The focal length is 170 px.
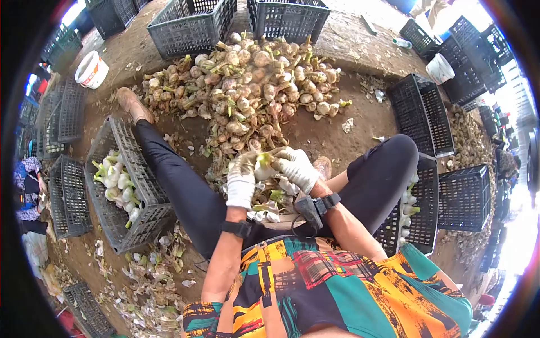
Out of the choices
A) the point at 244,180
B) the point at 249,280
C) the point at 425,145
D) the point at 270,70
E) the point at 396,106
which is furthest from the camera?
the point at 396,106

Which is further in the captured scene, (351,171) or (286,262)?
(351,171)

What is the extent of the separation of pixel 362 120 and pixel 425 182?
0.440m

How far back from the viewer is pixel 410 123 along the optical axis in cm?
66.2

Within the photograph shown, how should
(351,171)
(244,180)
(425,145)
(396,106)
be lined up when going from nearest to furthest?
(244,180) → (351,171) → (425,145) → (396,106)

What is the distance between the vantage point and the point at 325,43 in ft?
2.175

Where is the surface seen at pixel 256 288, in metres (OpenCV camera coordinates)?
(-0.031, 0.175, 0.218)

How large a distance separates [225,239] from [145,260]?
1.872ft

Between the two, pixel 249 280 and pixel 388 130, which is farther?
pixel 388 130

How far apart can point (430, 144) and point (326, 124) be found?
526mm

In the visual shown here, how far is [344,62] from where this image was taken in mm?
683

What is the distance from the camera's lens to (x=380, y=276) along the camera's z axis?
0.181 meters

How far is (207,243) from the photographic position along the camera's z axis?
1.261 feet

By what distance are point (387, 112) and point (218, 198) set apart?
914mm

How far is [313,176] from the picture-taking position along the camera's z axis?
347mm

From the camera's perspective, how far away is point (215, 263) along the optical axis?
0.991 feet

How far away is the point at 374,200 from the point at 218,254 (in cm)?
35.8

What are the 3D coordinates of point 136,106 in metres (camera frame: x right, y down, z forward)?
(-0.581, -0.274, 0.502)

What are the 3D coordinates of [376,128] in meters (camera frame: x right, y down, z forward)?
(0.503, -0.224, 0.756)

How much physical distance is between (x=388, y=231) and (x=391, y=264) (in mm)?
403

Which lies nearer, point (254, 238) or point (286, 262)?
point (286, 262)

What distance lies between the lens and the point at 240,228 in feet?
1.087

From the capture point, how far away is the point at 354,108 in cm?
73.6
